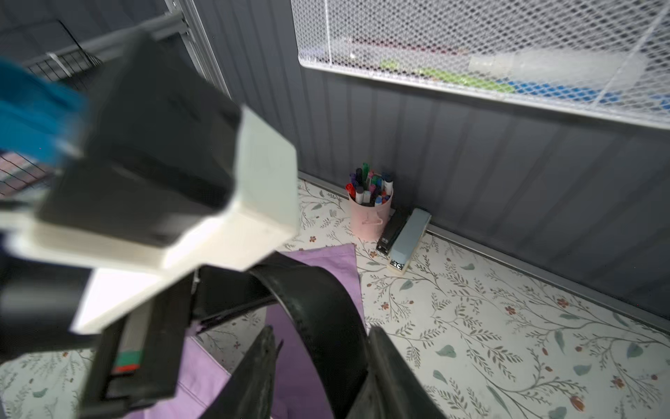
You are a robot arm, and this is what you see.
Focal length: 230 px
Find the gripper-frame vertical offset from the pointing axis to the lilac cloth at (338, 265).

It's 25.4 cm down in the gripper's frame.

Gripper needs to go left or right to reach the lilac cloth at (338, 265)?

The lilac cloth at (338, 265)? right.

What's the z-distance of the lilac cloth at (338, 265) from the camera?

Roughly 51.9 cm.

